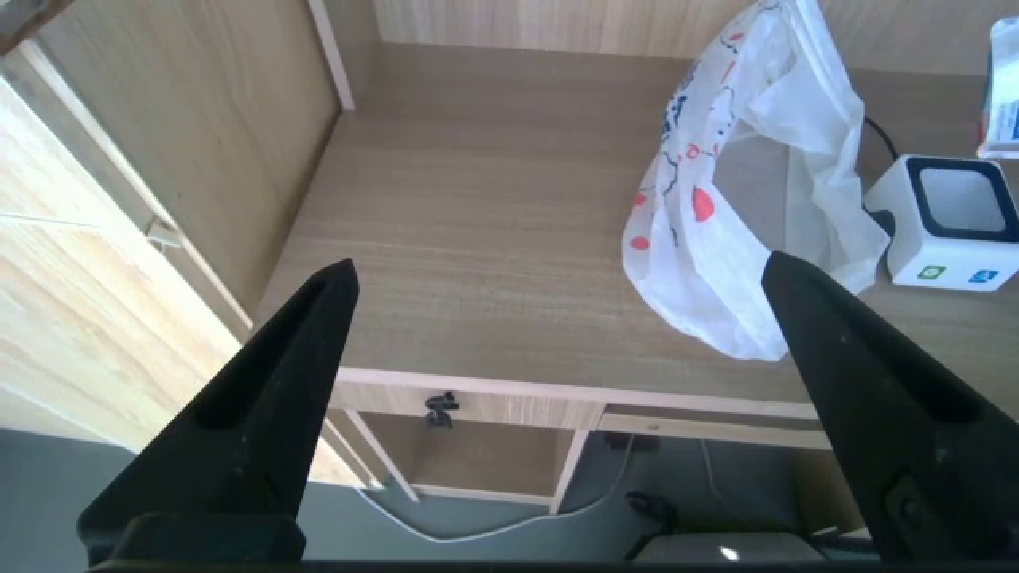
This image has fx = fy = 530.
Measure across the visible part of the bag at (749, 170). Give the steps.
Real size ~ 19.4 cm
Endpoints: (660, 139), (862, 209)
Apparent size = sqrt((862 - 660)**2 + (209 - 139)**2) = 214 px
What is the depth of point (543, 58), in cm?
66.4
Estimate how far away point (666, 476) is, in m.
1.059
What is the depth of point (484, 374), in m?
0.422
